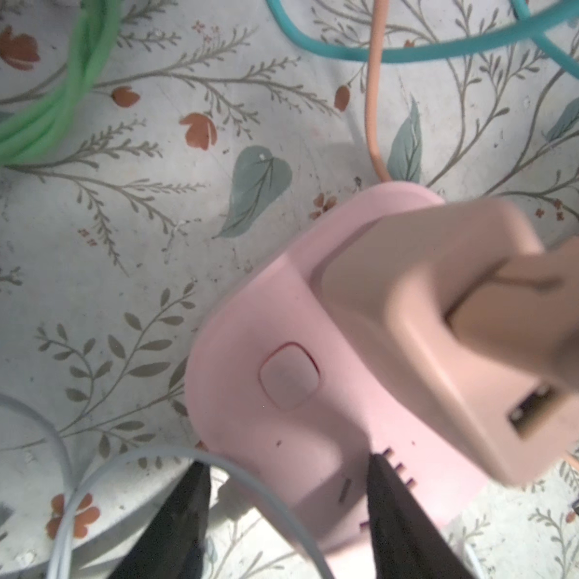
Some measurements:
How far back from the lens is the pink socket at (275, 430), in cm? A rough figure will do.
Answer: 9
